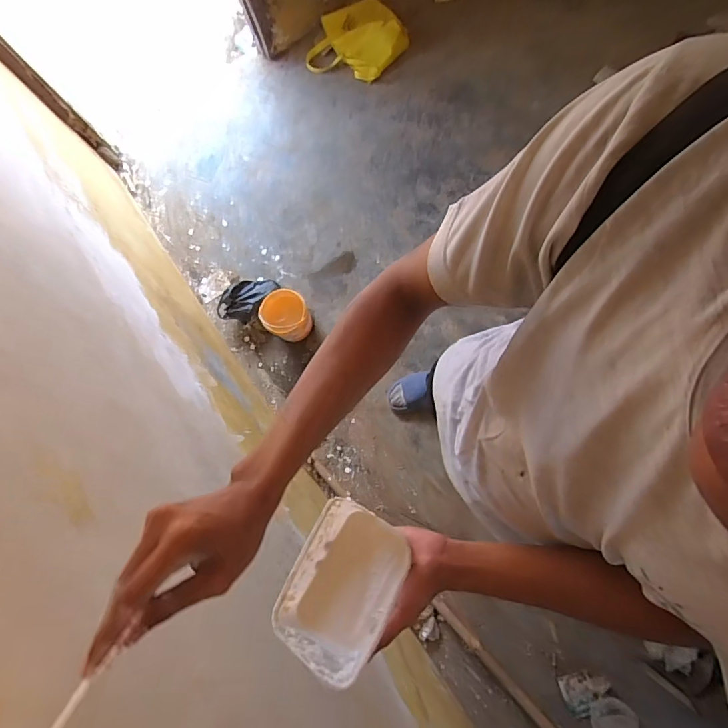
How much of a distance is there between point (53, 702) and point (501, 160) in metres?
2.220

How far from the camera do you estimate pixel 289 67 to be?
1.933 meters

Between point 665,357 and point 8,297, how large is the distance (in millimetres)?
777

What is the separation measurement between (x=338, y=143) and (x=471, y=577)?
1827 millimetres

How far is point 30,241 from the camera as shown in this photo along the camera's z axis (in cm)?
80.1

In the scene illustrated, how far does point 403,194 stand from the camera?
188.8cm

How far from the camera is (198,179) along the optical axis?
1.806 metres

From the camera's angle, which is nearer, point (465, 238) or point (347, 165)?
point (465, 238)

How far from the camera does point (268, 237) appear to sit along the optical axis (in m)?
1.736

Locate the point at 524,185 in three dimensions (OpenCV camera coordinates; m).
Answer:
(0.103, -0.115, 0.290)

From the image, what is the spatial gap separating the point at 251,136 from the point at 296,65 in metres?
0.435

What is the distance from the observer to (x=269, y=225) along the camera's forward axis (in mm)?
1746

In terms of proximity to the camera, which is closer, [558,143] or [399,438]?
[558,143]

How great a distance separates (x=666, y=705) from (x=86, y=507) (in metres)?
1.744

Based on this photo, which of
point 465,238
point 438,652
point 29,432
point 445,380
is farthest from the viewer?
point 438,652

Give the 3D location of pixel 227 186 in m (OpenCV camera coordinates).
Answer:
(-0.548, -0.710, 1.798)

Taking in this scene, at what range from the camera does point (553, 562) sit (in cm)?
48.8

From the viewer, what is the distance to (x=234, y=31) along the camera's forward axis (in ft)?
6.309

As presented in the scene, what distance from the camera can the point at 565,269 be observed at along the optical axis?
0.908 feet

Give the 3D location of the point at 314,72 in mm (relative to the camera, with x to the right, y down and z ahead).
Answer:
(-201, -1178, 1817)

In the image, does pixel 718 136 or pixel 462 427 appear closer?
pixel 718 136

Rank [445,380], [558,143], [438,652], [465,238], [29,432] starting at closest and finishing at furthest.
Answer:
[558,143] → [465,238] → [29,432] → [445,380] → [438,652]

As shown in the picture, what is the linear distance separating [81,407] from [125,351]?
0.882ft
